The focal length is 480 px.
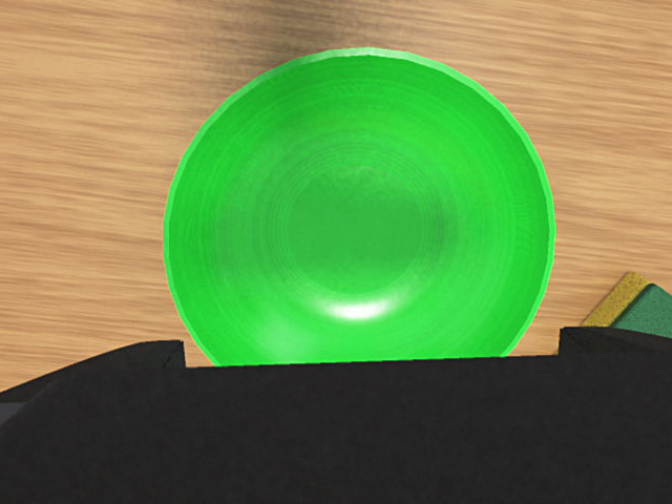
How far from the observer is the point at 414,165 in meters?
0.276

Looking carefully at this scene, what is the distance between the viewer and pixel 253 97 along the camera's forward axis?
22.7 cm

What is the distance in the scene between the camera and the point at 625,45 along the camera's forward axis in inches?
10.37

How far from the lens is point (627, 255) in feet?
0.989

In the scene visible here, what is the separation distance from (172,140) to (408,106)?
5.26 inches

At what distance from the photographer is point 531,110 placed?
0.897 feet

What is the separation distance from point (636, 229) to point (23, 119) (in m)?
0.366

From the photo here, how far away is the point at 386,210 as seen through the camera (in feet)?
0.937

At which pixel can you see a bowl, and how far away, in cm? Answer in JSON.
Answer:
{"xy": [358, 216], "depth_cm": 28.7}

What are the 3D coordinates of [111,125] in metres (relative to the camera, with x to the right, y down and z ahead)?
(-0.126, -0.071, 0.272)

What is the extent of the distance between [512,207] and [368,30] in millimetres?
123

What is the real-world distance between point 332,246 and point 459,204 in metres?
0.079

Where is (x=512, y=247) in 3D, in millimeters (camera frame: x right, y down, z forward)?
(98, -3, 266)

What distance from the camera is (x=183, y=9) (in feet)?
0.835

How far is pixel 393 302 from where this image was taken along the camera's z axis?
0.993 feet
